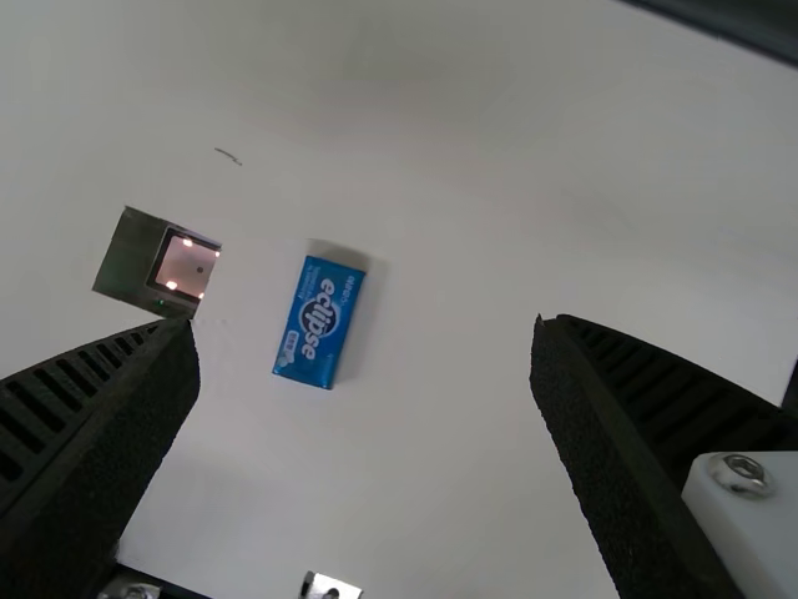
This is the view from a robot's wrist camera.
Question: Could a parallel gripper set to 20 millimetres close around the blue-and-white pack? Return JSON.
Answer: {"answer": false}

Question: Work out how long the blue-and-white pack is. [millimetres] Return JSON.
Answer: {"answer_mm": 75}

